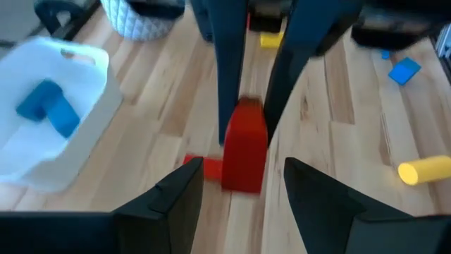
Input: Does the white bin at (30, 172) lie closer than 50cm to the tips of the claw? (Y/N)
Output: Y.
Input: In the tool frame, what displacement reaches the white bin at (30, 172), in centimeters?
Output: left: 21.8, down: 6.9, forward: 11.1
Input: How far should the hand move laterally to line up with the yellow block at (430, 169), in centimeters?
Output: right: 25.5
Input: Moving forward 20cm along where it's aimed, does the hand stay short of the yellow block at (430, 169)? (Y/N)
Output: N.
